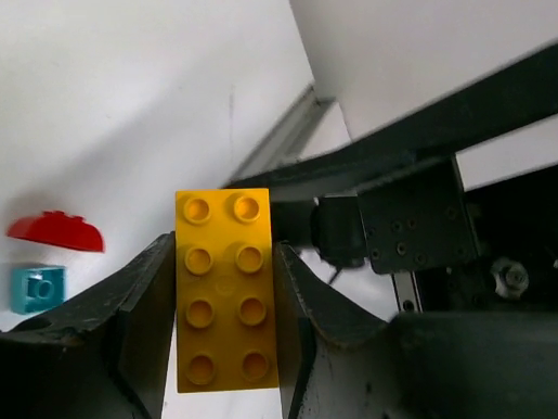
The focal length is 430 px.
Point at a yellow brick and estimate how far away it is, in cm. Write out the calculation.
Location: (226, 338)
Opposite edges: (223, 190), (228, 390)
Span in the image = √((228 − 223)² + (390 − 190)²) = 200 px
True span ≈ 6.2 cm
Depth = focal length × true span / span in the image = 430 × 6.2 / 200 = 13.3 cm
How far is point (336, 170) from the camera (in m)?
0.153
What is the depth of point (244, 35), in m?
0.549
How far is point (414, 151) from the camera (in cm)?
14.6
